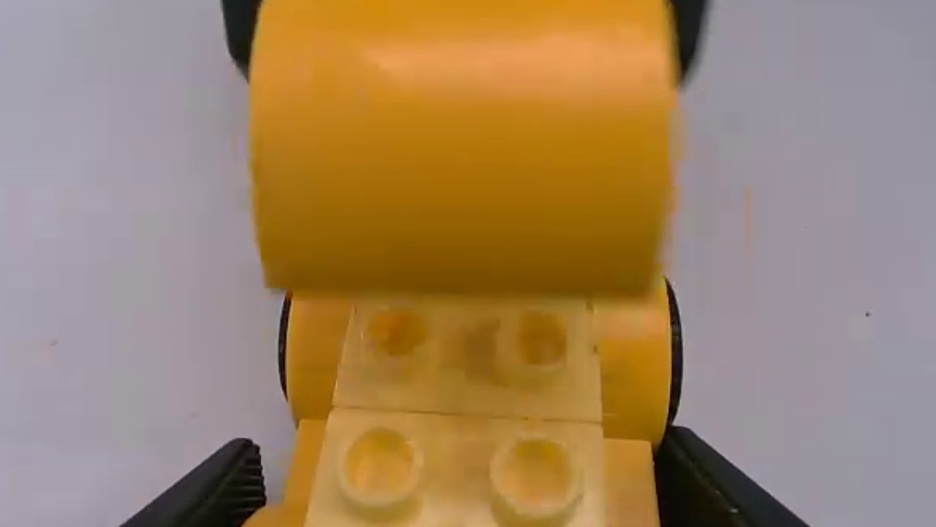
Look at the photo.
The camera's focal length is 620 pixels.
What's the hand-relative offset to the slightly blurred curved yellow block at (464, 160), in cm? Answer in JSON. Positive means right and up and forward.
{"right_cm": 0.0, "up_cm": 5.8, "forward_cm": -2.5}
